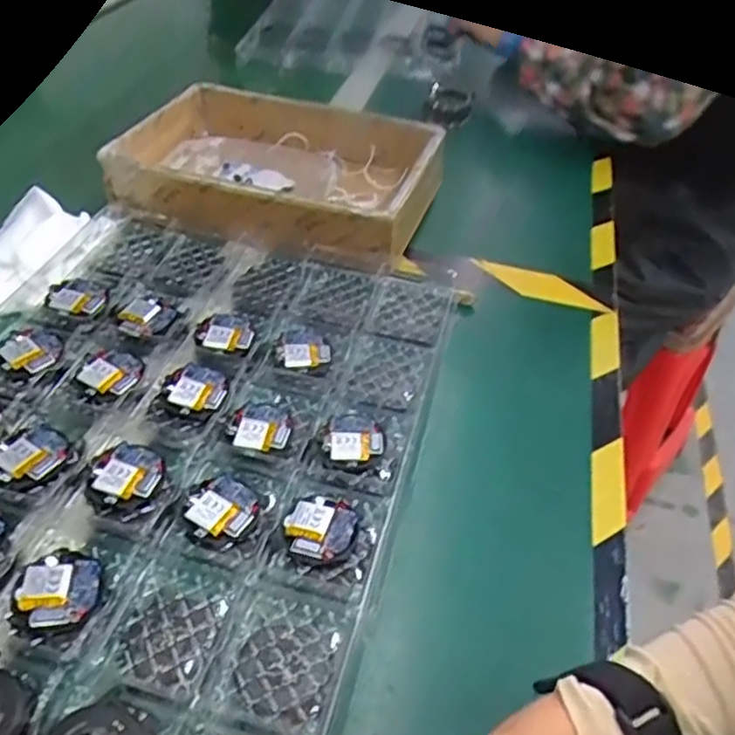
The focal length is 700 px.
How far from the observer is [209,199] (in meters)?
0.58

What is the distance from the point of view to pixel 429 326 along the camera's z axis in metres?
0.52

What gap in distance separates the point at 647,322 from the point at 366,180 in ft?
2.00

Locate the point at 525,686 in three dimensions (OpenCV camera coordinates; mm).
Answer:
(164, 332, 725)

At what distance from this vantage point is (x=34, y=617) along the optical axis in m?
0.33

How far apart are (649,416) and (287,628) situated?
1.08 metres

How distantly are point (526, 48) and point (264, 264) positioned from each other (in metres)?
0.44

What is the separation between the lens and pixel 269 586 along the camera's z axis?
1.186 feet

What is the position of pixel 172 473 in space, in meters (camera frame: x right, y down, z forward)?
(-0.114, 0.062, 0.408)

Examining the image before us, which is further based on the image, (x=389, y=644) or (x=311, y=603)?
(x=389, y=644)

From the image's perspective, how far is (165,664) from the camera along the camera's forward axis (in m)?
0.33

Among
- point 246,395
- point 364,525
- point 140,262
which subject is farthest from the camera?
point 140,262

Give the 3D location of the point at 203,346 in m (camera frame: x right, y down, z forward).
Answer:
(-0.113, -0.015, 0.481)

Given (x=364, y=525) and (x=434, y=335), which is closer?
(x=364, y=525)

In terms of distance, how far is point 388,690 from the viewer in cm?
75.4

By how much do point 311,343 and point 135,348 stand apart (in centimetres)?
11.8

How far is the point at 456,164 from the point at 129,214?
0.41 metres

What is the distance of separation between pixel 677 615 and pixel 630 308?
0.67 metres

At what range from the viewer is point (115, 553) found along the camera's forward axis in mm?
367

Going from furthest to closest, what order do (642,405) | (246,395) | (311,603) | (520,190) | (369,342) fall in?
(642,405) > (520,190) > (369,342) > (246,395) > (311,603)

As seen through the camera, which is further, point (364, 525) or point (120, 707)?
point (364, 525)

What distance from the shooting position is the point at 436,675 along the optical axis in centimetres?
74.7

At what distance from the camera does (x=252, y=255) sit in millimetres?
572
